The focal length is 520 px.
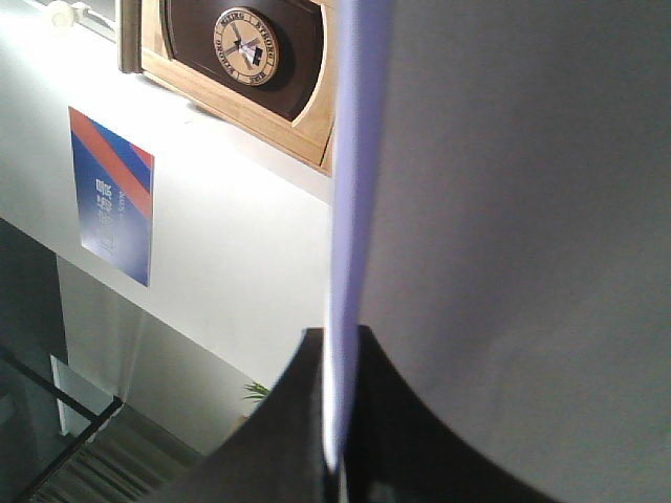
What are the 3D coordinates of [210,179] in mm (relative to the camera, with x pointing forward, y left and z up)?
(1348, 326, 143)

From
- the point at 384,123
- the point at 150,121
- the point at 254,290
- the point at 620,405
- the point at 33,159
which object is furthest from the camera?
the point at 33,159

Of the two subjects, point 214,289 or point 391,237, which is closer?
point 391,237

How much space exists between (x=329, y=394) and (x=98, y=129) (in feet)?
4.979

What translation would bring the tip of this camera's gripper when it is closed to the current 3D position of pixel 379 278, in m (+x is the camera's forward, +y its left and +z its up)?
(0.079, -0.016, 0.013)

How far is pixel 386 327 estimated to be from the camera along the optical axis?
0.222 meters

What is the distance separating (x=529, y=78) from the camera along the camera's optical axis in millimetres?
184

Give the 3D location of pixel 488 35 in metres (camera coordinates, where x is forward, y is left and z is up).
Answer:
(0.184, -0.053, 0.070)

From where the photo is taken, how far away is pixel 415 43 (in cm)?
18.8

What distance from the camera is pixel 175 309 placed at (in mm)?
1771

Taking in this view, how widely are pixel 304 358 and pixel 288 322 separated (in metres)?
1.457

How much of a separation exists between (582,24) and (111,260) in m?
1.817

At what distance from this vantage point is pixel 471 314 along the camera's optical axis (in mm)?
215

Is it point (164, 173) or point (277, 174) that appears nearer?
point (277, 174)

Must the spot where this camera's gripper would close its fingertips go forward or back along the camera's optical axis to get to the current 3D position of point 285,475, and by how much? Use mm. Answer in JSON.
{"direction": "back", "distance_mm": 57}

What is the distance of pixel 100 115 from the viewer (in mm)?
1405

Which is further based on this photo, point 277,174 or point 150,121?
point 150,121

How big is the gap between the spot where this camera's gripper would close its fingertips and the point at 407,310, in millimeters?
100

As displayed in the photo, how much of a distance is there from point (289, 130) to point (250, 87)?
0.408ft

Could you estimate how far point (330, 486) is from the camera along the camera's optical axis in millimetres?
107

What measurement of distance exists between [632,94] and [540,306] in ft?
0.285

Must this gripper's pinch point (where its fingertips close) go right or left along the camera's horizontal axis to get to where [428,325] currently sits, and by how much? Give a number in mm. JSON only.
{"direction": "right", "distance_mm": 38}

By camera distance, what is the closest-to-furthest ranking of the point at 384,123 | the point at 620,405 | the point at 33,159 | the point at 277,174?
the point at 384,123
the point at 620,405
the point at 277,174
the point at 33,159

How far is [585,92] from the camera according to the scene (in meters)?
0.184

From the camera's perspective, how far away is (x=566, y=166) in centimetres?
19.6

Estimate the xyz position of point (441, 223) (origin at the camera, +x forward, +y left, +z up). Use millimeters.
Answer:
(203, -41, 4)

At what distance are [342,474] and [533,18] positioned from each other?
0.153 meters
